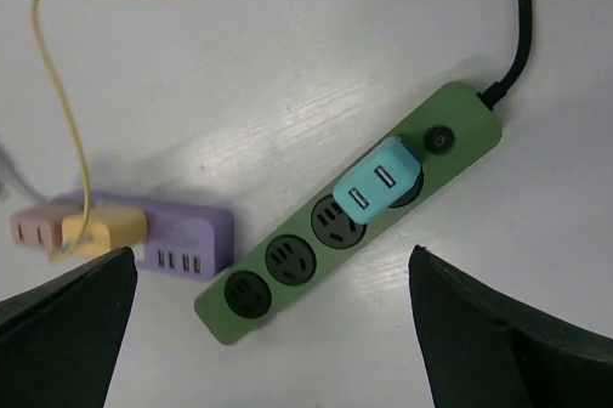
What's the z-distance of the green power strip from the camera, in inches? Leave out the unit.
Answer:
10.7
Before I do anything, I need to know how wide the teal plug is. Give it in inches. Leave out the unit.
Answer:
1.1
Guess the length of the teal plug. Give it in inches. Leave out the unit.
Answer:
1.8
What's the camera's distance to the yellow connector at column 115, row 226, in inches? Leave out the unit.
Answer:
12.9
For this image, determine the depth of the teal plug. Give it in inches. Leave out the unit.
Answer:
9.6
